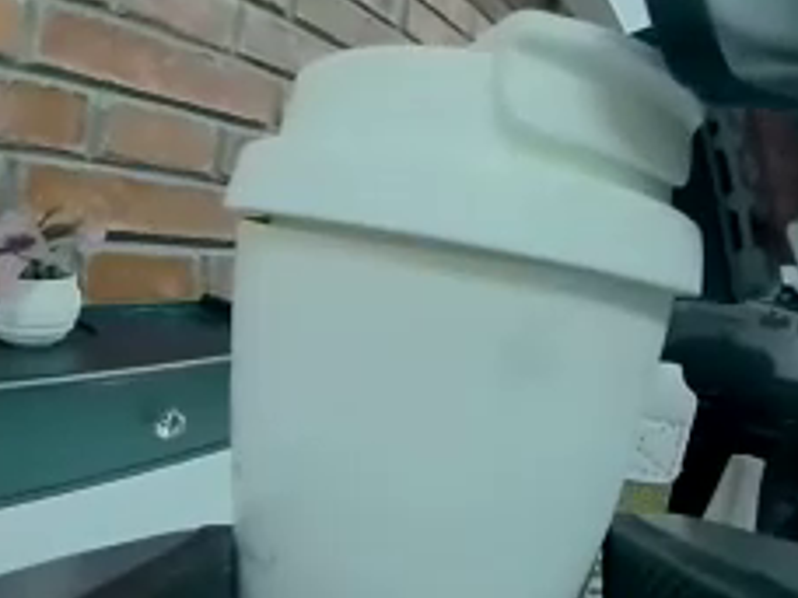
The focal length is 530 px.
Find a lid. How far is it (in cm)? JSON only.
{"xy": [481, 173], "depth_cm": 5.7}
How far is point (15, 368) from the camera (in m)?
0.24
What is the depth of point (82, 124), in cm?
35.8
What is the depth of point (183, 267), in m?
0.46
